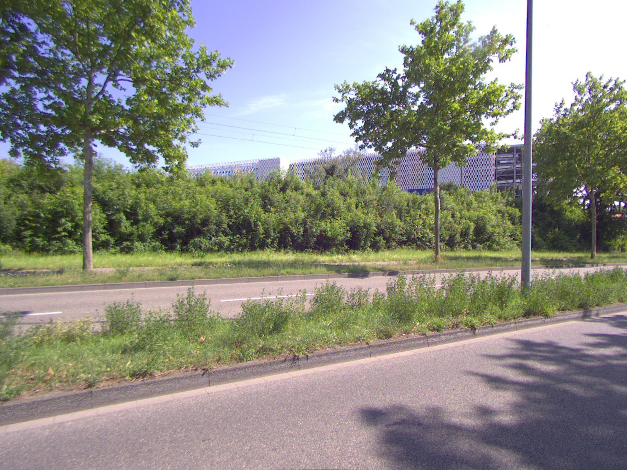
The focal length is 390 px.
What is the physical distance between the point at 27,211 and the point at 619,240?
2444 inches

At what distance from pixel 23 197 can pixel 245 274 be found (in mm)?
16484

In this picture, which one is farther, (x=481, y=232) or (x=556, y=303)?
(x=481, y=232)

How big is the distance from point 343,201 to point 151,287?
24482 millimetres

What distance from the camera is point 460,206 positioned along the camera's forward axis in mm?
39551

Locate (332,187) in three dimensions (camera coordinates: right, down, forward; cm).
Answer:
(170, -409, 3420)

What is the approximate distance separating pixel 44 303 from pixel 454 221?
33942mm

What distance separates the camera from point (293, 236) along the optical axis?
2690 centimetres

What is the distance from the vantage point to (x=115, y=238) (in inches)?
898

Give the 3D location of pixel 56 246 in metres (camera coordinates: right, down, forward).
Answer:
(-13.41, 0.57, 20.57)

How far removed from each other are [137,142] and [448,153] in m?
11.9

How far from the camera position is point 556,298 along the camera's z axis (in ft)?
24.0

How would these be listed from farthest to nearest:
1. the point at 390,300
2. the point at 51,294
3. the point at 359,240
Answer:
the point at 359,240, the point at 51,294, the point at 390,300

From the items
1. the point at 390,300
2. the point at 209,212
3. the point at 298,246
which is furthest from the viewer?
the point at 298,246

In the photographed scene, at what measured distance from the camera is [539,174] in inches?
1039

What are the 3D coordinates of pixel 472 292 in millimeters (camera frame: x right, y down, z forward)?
(2733, 945, 6529)

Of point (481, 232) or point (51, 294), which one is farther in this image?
point (481, 232)

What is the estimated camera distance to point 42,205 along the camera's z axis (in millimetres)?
20730

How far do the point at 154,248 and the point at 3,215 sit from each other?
7138 millimetres

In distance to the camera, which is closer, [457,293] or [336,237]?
[457,293]

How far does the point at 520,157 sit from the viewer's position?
7979 millimetres

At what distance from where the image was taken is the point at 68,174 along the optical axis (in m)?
23.8

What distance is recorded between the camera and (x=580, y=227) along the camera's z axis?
50770mm
